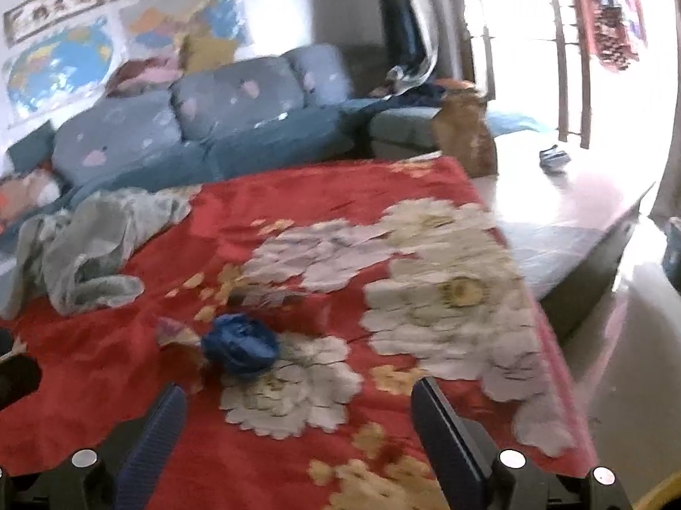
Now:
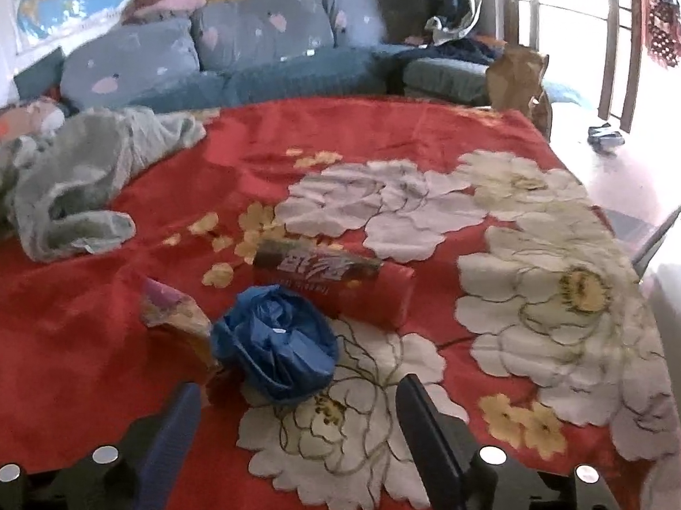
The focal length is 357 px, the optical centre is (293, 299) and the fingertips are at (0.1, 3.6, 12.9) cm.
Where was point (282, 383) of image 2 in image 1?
[242, 363]
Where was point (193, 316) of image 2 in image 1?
[190, 336]
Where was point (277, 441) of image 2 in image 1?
[242, 403]
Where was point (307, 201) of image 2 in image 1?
[265, 259]
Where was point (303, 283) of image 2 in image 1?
[258, 311]
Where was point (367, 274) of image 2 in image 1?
[295, 301]
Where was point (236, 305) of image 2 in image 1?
[214, 325]
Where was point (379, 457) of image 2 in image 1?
[305, 406]
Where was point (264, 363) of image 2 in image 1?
[231, 353]
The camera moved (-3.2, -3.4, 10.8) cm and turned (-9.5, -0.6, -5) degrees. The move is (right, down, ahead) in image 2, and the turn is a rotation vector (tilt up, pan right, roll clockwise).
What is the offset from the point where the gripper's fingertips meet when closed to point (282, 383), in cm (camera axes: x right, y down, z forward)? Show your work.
Same point in image 1: (242, 363)
Lens distortion: small
Corrected for the turn = (242, 363) rotated by (9.5, 0.6, 5) degrees = (244, 299)
Shift in y = 299 - 383 = -84 px
Pixels from centre = 299 - 299 = 0 px
Depth = (focal length · move down - pixels from centre · move ahead) / shift = (357 · (-3.4) - 0 · 10.8) / (-84) = (-1213.8 - 0) / (-84) = -1213.8 / (-84) = 14.4 cm
Right of the camera = (x - centre x) · depth / focal length = (282 - 293) · 14.4 / 357 = -0.4 cm
Down from the camera = (y - centre y) · depth / focal length = (383 - 299) · 14.4 / 357 = 3.4 cm
From the fingertips = (right, down, depth) - fingertips = (-0.4, 3.4, 14.4) - (0.1, 3.6, 12.9) = (-0.5, -0.2, 1.5) cm
If I closed now, would that point be between the fingertips? maybe
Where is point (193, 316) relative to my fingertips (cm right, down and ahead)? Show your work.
Same point in image 1: (190, 336)
Lens distortion: small
Corrected for the turn = (190, 336) rotated by (9.5, 0.6, 5) degrees = (194, 268)
Shift in y = 268 - 316 = -48 px
Pixels from centre = 268 - 299 = -31 px
Depth = (focal length · move down - pixels from centre · move ahead) / shift = (357 · (-3.4) - (-31) · 10.8) / (-48) = (-1213.8 - (-334.8)) / (-48) = -879 / (-48) = 18.3 cm
Right of the camera = (x - centre x) · depth / focal length = (193 - 293) · 18.3 / 357 = -5.1 cm
Down from the camera = (y - centre y) · depth / focal length = (316 - 299) · 18.3 / 357 = 0.9 cm
From the fingertips = (right, down, depth) - fingertips = (-5.1, 0.9, 18.3) - (0.1, 3.6, 12.9) = (-5.2, -2.7, 5.4) cm
If I closed now, would that point be between the fingertips? no
